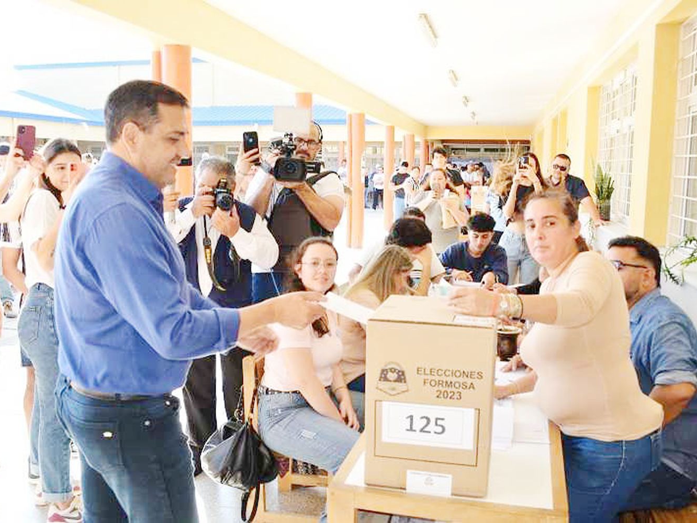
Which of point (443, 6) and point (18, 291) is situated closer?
point (18, 291)

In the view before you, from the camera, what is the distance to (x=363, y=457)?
1.47 m

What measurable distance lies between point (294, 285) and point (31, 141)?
1120 mm

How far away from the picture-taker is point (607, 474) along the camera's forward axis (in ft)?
5.70

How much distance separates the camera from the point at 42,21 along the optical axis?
25.9 feet

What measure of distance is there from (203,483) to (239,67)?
381 cm

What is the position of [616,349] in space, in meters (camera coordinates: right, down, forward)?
(0.69, 0.23, 1.66)

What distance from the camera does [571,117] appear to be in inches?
355

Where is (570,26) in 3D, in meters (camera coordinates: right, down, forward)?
(2.00, -2.11, 5.77)

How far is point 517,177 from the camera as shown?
197 inches

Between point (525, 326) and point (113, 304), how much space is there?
211cm

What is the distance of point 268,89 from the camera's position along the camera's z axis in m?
18.7

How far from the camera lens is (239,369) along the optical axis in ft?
9.81

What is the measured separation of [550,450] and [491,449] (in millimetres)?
272

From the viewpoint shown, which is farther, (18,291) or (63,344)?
(18,291)

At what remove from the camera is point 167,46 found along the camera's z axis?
14.4 ft

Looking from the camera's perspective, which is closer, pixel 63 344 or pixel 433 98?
pixel 63 344

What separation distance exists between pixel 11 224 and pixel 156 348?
1.85 meters

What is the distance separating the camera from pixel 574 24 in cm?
568

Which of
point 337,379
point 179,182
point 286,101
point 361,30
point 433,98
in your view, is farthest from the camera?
point 286,101

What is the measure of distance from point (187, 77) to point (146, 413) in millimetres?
3524

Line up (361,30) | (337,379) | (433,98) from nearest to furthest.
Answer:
(337,379) → (361,30) → (433,98)

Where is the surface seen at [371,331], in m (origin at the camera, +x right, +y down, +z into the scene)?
(0.04, 0.13, 1.18)
